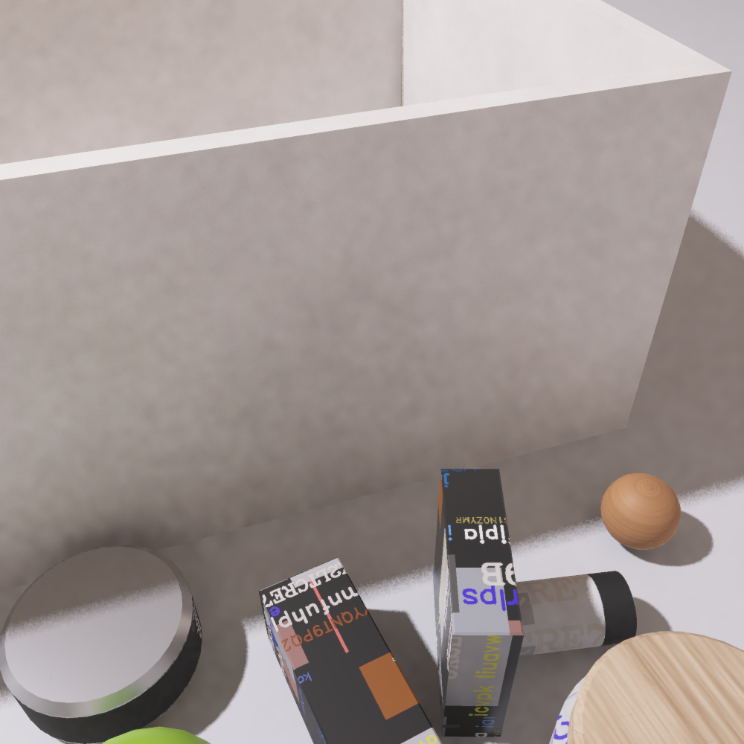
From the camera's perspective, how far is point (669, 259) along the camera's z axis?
0.39 metres

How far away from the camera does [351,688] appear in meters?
0.31

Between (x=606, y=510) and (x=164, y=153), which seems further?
(x=606, y=510)

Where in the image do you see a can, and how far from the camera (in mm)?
(101, 643), 332 mm

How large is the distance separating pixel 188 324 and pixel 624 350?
24.1 cm

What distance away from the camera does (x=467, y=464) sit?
0.45 meters

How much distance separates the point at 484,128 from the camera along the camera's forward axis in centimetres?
30.7

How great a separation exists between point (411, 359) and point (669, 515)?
0.498 ft

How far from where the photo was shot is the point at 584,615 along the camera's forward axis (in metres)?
0.34

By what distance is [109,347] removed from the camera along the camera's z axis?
31.9cm

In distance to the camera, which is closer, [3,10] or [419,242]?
[419,242]

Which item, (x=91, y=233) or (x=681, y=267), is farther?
(x=681, y=267)

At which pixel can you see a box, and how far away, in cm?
(475, 604), 28.5 cm

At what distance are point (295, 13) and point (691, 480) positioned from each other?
476 millimetres

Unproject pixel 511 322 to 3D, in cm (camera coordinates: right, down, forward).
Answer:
(7.0, -2.5, 38.3)

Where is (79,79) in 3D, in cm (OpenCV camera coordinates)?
(-23.5, -23.5, 61.0)

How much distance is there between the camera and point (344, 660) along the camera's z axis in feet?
1.03

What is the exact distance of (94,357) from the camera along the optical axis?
0.32m

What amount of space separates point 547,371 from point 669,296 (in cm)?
21.3
